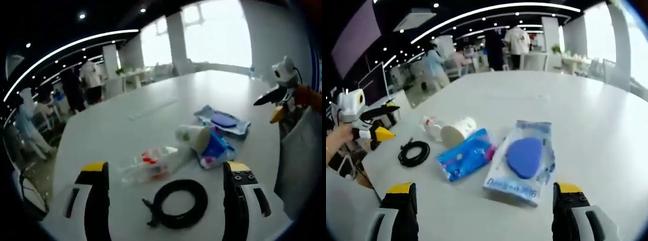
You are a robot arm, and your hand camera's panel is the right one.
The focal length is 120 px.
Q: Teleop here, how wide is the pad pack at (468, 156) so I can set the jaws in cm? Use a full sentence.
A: For the pad pack at (468, 156), the width is 6.6 cm.
